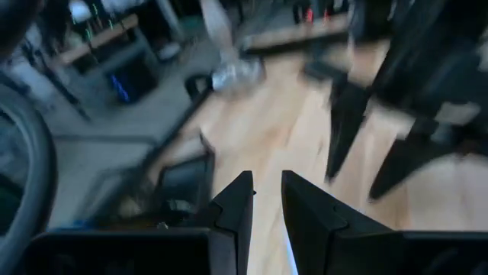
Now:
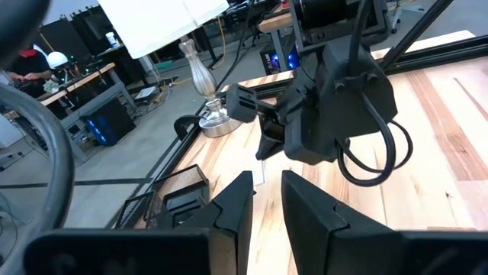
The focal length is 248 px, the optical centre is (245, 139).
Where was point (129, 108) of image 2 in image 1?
[151, 65]
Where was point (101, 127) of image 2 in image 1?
[122, 84]
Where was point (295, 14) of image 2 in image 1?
out of view
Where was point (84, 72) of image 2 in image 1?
[108, 28]
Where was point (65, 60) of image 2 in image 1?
[89, 15]
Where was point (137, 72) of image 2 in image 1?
[162, 29]
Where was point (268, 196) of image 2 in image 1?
hidden
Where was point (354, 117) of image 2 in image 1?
moved
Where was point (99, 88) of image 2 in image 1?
[123, 44]
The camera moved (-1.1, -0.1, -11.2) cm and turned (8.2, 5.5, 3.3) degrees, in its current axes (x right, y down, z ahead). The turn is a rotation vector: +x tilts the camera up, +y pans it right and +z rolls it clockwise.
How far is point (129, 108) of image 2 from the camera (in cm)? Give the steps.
Same point in image 1: (151, 65)
Lens distortion: small
Corrected for the turn = (151, 65) rotated by (-8.2, -5.5, -3.3) degrees = (123, 106)
Disparity in x = 123 - 129 = -6 px, too small to triangulate
Depth by eye ~ 365.8 cm
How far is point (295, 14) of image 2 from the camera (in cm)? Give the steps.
Same point in image 1: out of view, so can't triangulate
Depth by eye ~ 23.7 cm
